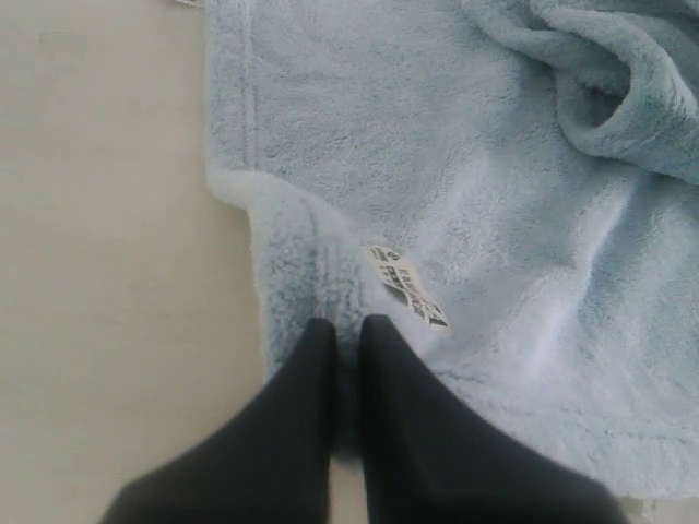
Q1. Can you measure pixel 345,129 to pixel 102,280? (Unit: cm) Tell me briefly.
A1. The straight-line distance between pixel 345,129 and pixel 102,280 is 12.5 centimetres.

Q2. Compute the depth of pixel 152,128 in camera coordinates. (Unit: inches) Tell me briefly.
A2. From where the picture was taken, pixel 152,128 is about 9.8 inches away.

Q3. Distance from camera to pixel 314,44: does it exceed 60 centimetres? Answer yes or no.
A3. no

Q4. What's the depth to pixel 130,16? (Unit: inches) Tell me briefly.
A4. The depth of pixel 130,16 is 10.8 inches.

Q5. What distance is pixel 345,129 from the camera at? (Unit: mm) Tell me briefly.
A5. The distance from the camera to pixel 345,129 is 254 millimetres.

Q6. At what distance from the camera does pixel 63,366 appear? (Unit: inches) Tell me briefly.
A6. In camera coordinates, pixel 63,366 has a depth of 8.1 inches.

